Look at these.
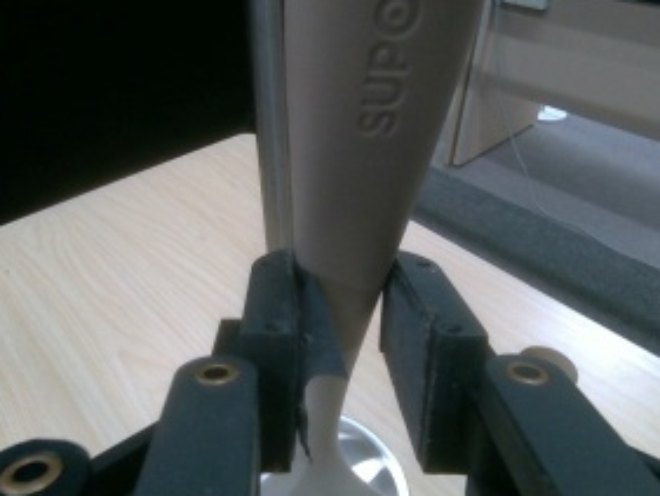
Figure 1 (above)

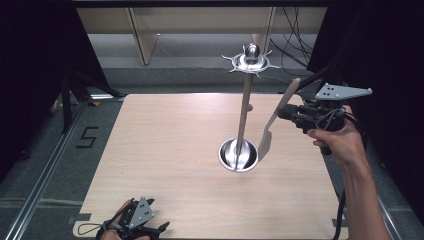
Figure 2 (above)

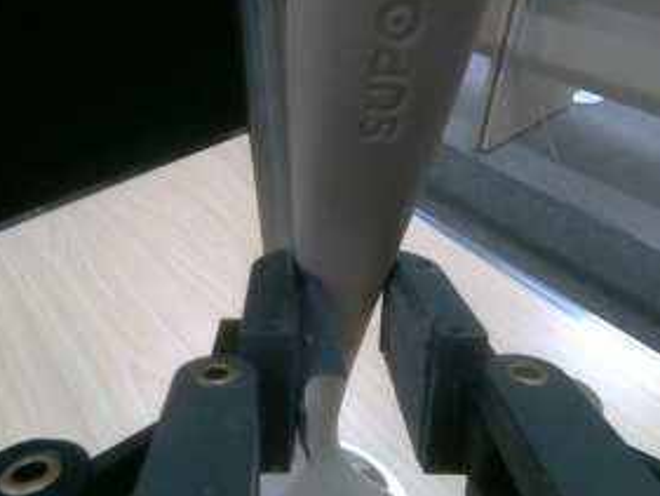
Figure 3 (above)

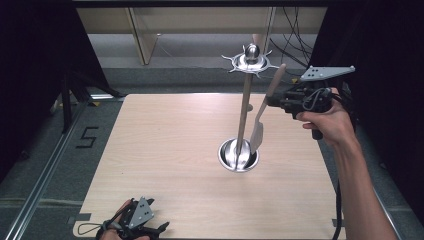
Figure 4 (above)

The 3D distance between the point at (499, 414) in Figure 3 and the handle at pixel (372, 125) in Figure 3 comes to 41 mm.
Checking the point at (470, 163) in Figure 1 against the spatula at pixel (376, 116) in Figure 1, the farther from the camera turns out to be the point at (470, 163) in Figure 1.
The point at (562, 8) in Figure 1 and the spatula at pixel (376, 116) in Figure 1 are 1832 mm apart.
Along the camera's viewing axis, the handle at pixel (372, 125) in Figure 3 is 68 mm out.
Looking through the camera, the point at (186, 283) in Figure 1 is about 527 mm away.
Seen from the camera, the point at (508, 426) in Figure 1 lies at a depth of 62 mm.
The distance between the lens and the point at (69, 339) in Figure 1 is 464 mm.
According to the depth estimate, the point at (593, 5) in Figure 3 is 1570 mm from the camera.
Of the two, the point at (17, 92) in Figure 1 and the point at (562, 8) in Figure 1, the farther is the point at (562, 8) in Figure 1.
